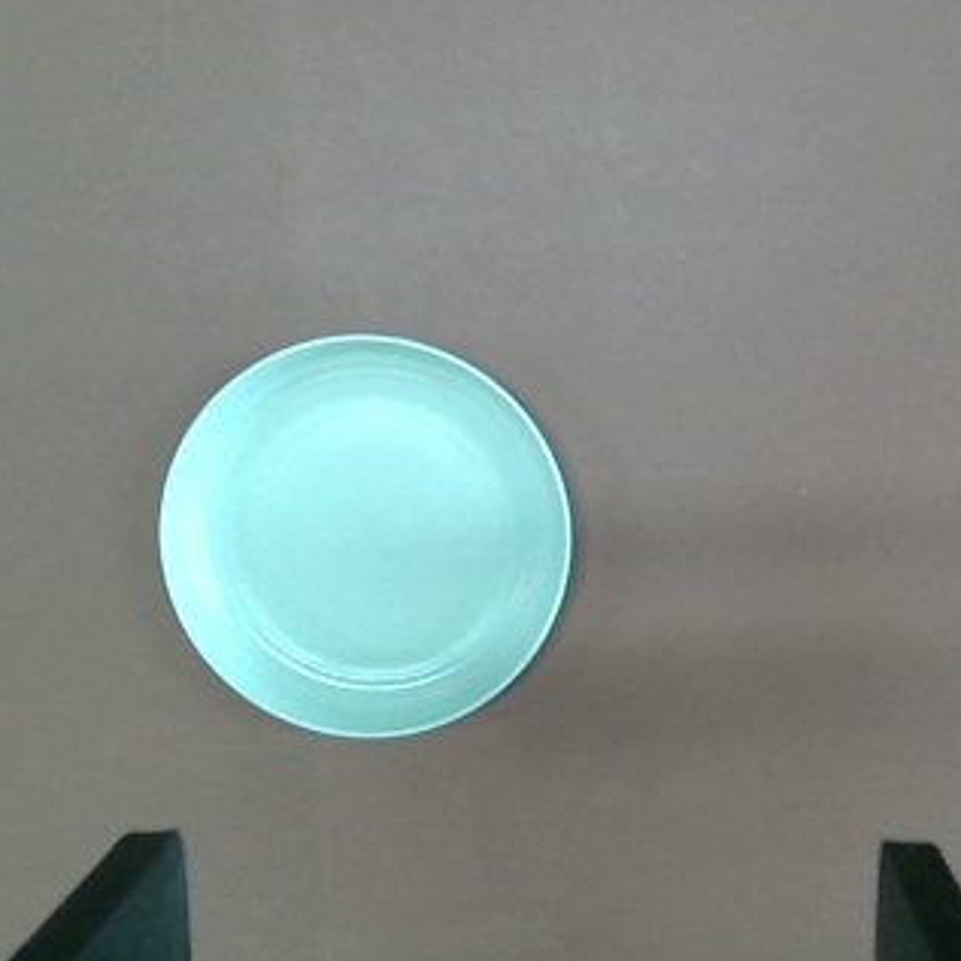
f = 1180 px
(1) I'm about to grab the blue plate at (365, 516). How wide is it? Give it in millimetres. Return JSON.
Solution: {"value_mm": 197}
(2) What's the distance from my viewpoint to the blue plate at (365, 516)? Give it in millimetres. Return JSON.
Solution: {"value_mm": 586}
